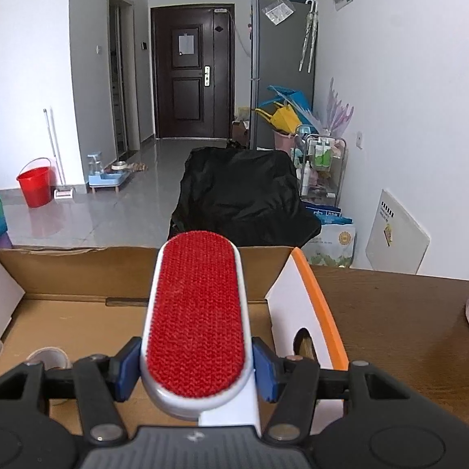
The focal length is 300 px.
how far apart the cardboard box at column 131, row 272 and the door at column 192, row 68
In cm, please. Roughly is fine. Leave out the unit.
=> 438
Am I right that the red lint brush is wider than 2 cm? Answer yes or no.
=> Yes.
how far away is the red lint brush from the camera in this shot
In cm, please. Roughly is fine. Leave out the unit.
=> 14
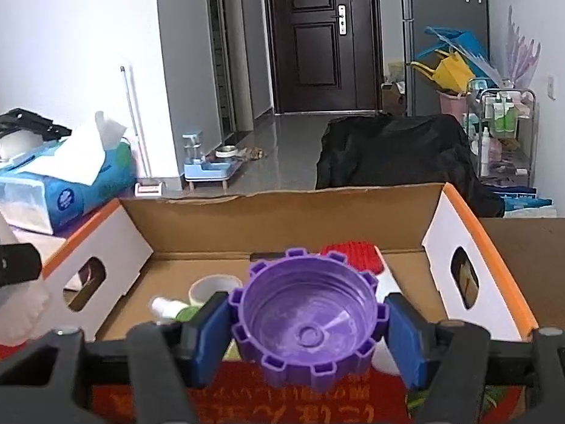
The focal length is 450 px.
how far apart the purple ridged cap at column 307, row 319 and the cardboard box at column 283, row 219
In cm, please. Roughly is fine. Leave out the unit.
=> 28
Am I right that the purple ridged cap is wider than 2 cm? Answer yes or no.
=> Yes.
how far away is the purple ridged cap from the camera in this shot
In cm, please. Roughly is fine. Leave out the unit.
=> 14
